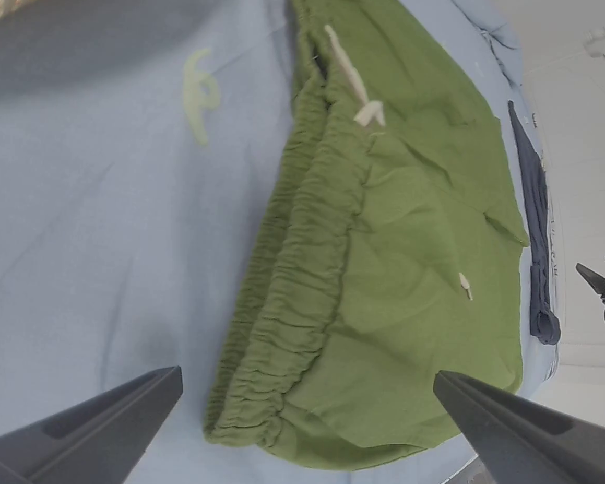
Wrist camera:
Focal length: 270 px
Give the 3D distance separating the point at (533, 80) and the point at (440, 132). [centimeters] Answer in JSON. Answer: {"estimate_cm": 133}
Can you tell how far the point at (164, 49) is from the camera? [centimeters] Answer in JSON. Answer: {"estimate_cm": 11}
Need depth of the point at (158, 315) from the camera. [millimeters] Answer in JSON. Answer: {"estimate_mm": 100}
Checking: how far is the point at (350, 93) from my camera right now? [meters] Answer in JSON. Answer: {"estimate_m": 0.13}
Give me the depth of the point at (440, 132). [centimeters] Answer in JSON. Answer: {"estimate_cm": 24}
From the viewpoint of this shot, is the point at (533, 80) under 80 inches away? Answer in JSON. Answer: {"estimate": true}
